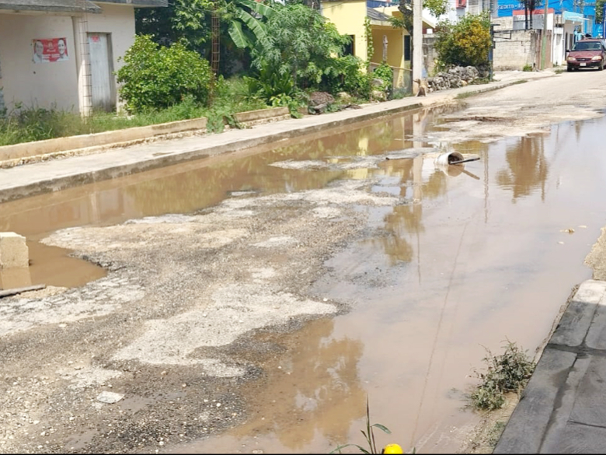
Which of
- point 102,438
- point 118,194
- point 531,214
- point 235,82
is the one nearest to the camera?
point 102,438

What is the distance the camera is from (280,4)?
2654 cm

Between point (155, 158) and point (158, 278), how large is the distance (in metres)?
8.09

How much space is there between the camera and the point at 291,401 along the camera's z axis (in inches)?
202

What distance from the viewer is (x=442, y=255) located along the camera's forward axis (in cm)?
855

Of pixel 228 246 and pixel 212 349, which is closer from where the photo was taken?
pixel 212 349

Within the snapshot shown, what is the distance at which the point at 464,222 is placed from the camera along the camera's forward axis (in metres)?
10.1

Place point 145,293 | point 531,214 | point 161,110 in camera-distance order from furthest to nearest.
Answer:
point 161,110
point 531,214
point 145,293

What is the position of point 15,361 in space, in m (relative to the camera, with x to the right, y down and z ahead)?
(-1.92, 0.89, 5.78)

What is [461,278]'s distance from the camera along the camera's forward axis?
303 inches

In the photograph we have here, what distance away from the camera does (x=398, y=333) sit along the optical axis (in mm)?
6313

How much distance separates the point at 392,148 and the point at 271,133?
10.8 ft

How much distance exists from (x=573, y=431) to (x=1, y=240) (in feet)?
19.2

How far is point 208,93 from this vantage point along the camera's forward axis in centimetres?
2119

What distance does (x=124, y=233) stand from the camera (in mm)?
9799

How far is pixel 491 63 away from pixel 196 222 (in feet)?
98.3

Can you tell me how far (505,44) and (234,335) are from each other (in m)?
45.3

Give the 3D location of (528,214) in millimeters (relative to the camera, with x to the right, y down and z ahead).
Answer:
(2717, -159, 10487)

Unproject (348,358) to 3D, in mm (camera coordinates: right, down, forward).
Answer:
(304, 879, 5822)

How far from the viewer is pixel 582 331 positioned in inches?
226

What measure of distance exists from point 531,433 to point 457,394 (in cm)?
96

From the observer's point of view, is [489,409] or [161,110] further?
[161,110]

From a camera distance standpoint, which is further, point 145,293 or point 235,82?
point 235,82
